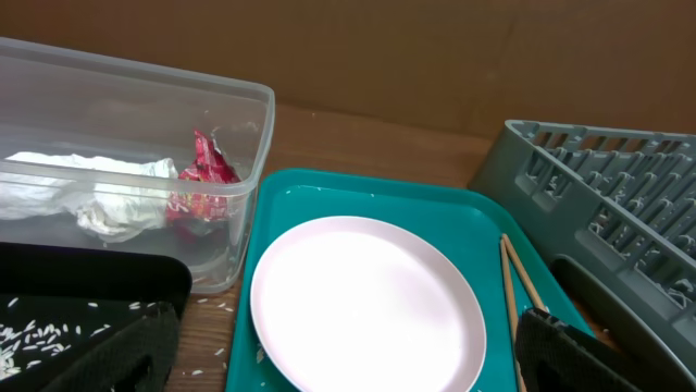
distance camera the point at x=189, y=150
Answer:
around 38.9cm
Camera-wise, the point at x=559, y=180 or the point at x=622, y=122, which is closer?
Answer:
the point at x=559, y=180
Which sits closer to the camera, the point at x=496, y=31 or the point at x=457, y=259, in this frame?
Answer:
the point at x=457, y=259
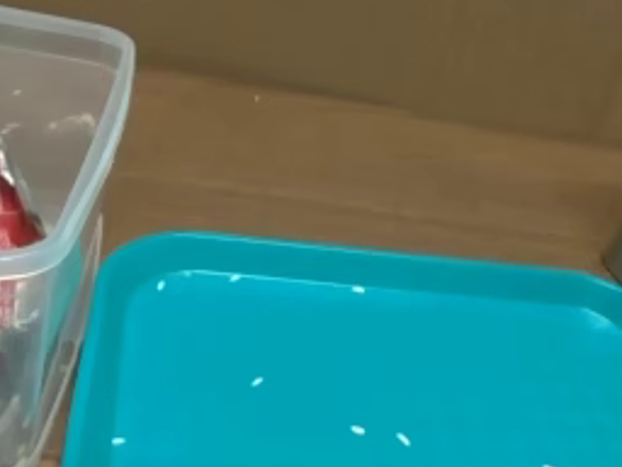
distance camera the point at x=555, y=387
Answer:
around 37.7cm
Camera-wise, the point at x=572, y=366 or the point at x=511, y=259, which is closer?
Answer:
the point at x=572, y=366
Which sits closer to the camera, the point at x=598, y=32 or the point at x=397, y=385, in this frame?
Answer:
the point at x=397, y=385
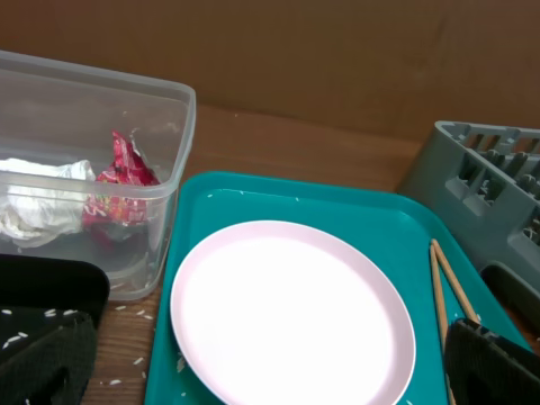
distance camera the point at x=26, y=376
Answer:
around 6.9cm
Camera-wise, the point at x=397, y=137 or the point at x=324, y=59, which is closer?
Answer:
the point at x=324, y=59
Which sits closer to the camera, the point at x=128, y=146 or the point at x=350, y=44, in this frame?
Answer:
the point at x=128, y=146
